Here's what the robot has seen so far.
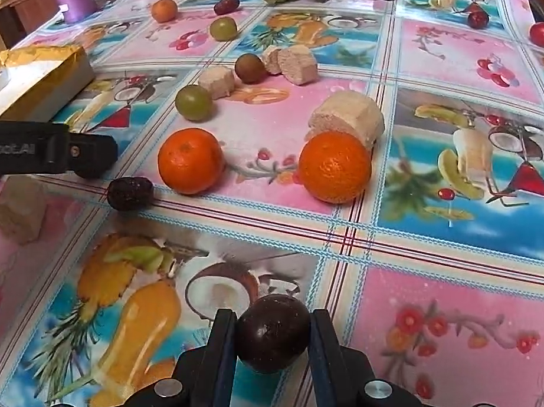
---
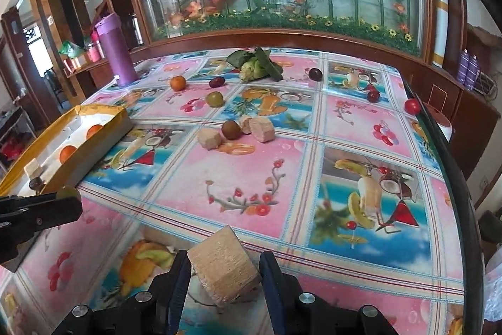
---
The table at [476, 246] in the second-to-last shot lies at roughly 15 cm from the camera.
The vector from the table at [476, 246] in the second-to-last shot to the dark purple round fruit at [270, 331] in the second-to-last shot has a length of 11 cm.
